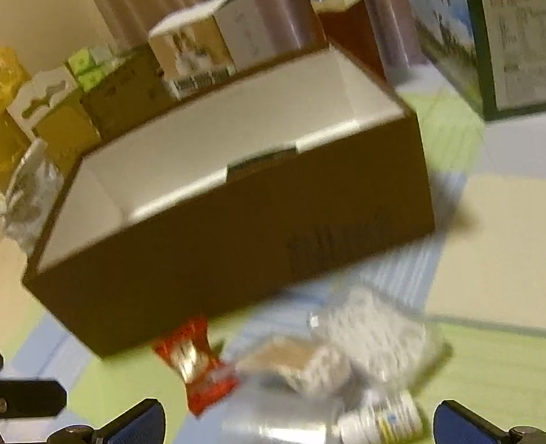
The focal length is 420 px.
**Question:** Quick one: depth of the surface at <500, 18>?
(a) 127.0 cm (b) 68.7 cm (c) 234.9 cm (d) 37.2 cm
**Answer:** d

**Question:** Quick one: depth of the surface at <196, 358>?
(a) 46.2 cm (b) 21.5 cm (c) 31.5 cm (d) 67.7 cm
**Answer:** c

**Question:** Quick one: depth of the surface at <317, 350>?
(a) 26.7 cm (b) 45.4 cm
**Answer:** a

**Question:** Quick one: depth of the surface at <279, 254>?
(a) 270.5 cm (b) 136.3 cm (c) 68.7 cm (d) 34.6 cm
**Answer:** d

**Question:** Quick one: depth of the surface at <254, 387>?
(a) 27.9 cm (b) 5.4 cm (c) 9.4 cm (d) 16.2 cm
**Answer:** a

